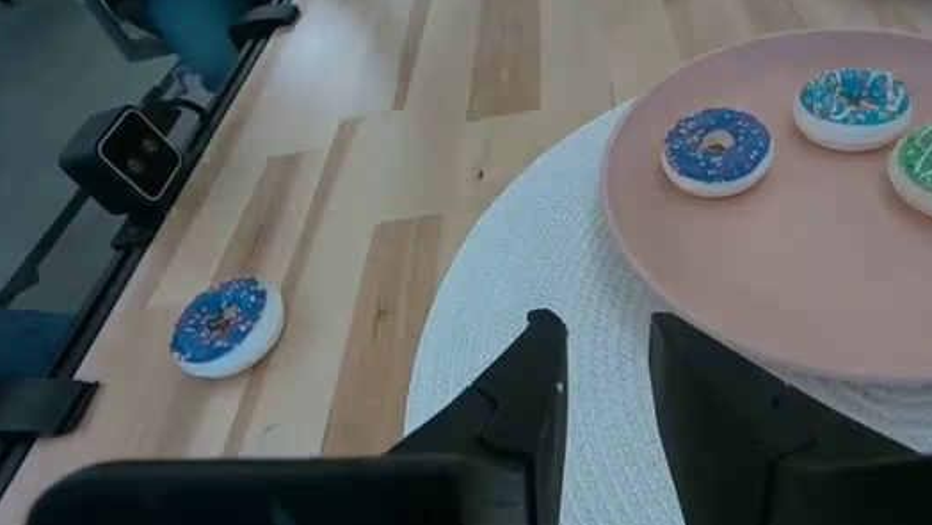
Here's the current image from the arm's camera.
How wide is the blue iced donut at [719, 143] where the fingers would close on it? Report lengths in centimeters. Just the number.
4.7

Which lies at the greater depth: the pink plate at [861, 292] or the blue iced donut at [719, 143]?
blue iced donut

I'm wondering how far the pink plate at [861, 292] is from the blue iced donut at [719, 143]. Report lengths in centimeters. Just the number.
8.8

